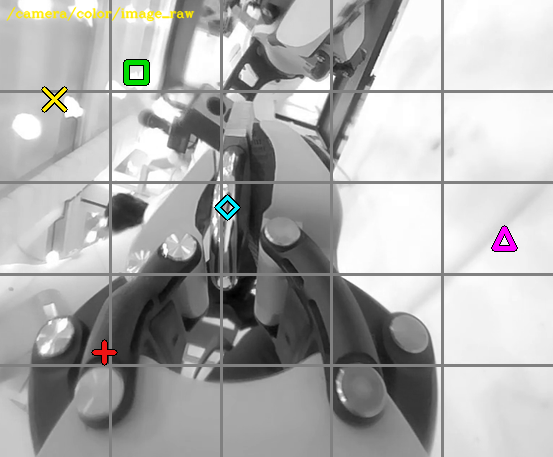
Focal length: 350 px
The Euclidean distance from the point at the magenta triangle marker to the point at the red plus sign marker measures 25 cm.
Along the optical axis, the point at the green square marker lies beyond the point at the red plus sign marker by 560 cm.
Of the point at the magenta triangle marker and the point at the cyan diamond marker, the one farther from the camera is the point at the magenta triangle marker.
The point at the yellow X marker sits 480 cm from the camera.
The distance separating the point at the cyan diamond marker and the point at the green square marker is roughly 671 cm.
